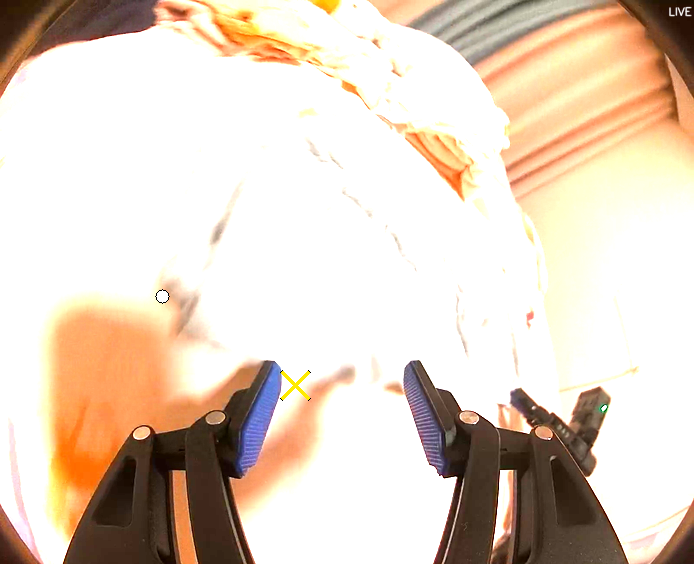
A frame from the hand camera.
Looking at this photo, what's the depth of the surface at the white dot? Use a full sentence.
The surface at the white dot has a depth from the camera of 0.109 meters.

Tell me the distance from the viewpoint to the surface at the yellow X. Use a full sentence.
From the look of it, the surface at the yellow X is 0.139 meters from the camera.

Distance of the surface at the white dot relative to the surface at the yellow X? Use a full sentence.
The 3D distance between the surface at the yellow X and the surface at the white dot comes to 0.084 meters.

